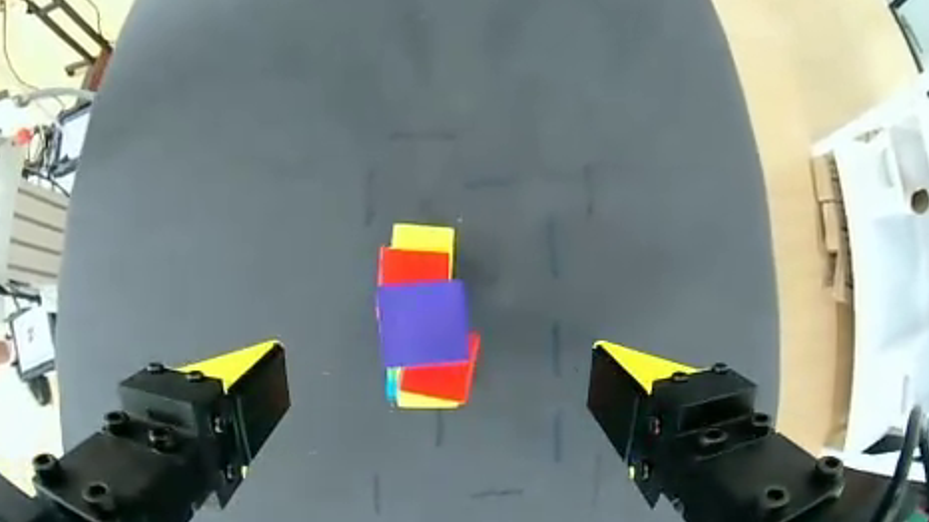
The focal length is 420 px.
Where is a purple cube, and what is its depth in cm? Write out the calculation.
Pixel: (421, 315)
Endpoints: (378, 327), (468, 319)
Size in pixels = sqrt((468 - 378)^2 + (327 - 319)^2) = 90 px
Real size: about 3.5 cm
Depth = focal length * real size / size in pixels = 420 * 3.5 / 90 = 16.3 cm
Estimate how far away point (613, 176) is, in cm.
31.4
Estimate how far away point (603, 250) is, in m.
0.298
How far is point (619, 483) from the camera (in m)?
0.250
